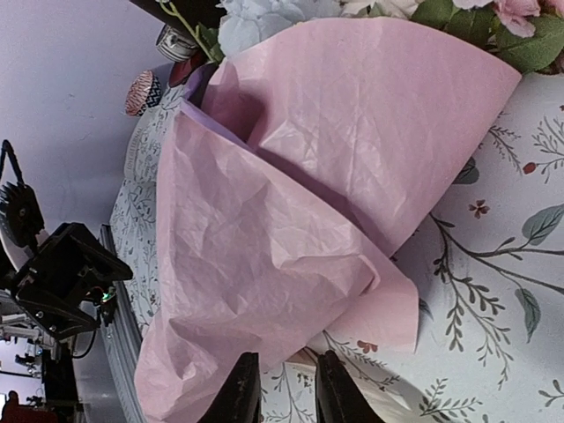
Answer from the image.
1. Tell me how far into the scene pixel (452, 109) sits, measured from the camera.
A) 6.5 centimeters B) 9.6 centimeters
B)
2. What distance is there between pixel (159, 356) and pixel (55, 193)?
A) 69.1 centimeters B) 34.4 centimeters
A)
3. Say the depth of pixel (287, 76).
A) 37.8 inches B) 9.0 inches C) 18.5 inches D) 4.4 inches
D)
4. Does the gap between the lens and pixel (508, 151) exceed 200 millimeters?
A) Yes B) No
B)
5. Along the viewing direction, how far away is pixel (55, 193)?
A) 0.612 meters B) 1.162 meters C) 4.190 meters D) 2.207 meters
A)
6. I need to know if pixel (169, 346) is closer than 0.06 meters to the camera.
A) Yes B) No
B)
